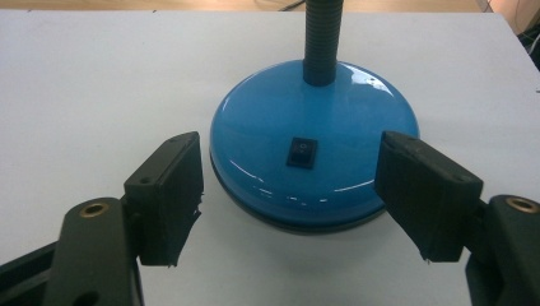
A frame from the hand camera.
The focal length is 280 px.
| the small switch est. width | 15mm. |
